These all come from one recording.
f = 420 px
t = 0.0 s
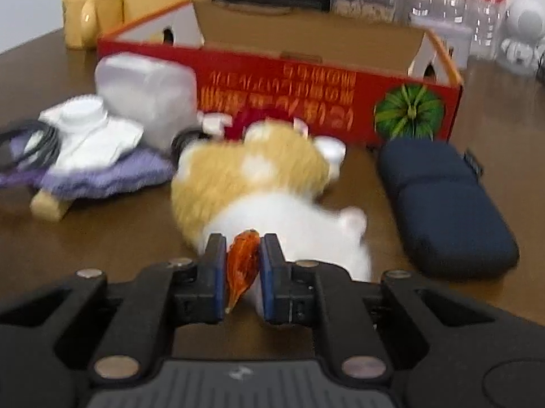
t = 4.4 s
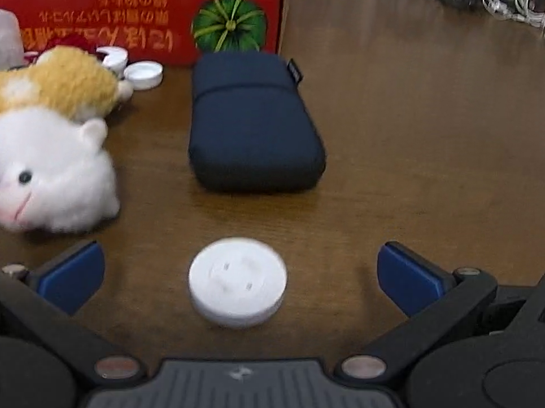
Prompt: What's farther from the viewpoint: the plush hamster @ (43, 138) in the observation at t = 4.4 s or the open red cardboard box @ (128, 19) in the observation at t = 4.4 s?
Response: Comparing the plush hamster @ (43, 138) in the observation at t = 4.4 s with the open red cardboard box @ (128, 19) in the observation at t = 4.4 s, the object at greater depth is the open red cardboard box.

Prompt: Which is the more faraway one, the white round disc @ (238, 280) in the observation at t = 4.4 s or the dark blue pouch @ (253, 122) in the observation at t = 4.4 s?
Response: Comparing how far the white round disc @ (238, 280) in the observation at t = 4.4 s and the dark blue pouch @ (253, 122) in the observation at t = 4.4 s are from the camera, the farther is the dark blue pouch.

